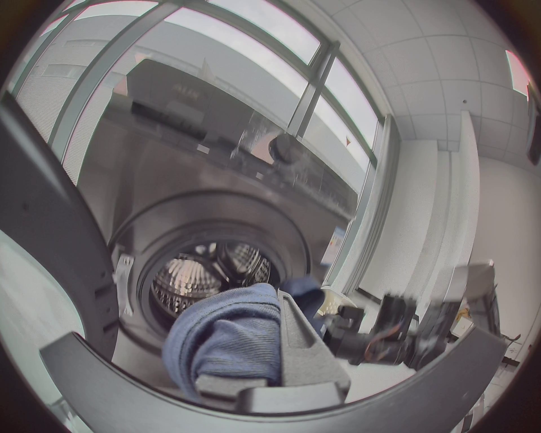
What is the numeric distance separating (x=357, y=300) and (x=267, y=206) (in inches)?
90.62

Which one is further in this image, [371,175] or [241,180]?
[371,175]

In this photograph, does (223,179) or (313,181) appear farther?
(313,181)

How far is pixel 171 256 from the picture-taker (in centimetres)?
20.4

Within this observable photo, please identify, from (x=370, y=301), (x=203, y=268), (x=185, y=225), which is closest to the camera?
(x=185, y=225)

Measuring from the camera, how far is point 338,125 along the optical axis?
133.1cm

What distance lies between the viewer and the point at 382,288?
1686 mm

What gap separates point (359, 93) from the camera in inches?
54.26

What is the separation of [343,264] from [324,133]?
1611 millimetres

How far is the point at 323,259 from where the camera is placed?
39.0 cm

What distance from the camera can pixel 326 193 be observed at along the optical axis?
12.90 inches

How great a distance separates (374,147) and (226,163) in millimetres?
2436

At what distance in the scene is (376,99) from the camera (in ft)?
4.782

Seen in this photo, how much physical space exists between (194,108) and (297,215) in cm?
26.7

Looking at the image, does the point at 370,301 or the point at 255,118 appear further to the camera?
the point at 370,301

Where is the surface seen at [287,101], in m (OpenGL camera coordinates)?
(0.156, 1.007, -1.078)

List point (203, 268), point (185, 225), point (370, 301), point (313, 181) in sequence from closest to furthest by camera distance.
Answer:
point (185, 225)
point (313, 181)
point (203, 268)
point (370, 301)

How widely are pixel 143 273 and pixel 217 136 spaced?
0.824 ft

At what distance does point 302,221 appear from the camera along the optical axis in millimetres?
318

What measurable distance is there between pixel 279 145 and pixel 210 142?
0.119 meters

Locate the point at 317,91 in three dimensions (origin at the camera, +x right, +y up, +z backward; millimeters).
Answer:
(422, 1110, -1018)

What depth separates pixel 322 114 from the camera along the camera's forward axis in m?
1.195

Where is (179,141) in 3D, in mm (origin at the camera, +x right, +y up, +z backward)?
(-129, 106, -173)
